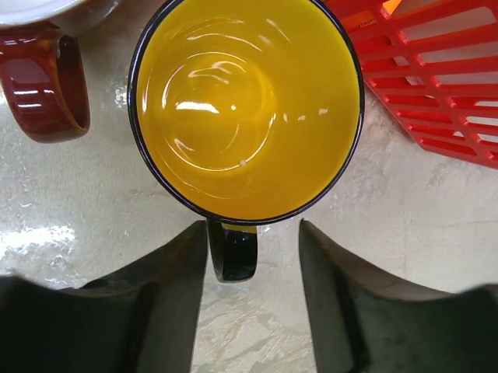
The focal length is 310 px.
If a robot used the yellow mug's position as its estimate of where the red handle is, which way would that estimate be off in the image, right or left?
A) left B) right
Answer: B
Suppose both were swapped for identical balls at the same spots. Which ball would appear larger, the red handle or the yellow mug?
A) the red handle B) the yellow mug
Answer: A
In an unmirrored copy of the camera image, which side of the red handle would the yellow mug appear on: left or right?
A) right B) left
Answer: A
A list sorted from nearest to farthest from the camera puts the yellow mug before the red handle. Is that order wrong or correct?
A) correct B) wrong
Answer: B
